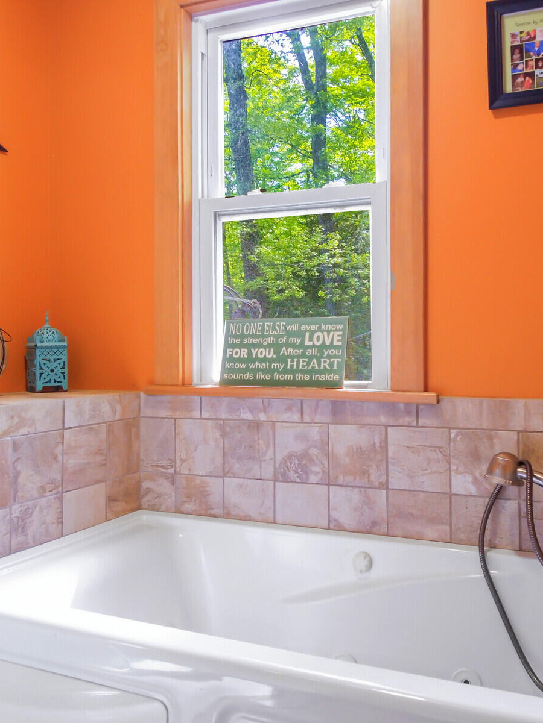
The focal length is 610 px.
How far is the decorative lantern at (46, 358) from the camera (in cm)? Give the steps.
Endpoints: (46, 315), (46, 386)
Real size ≈ 22.6 cm
Size in pixels = 386 − 315 = 71 px
Distance from the camera = focal length × real size / size in pixels = 610 × 22.6 / 71 = 194.2 cm
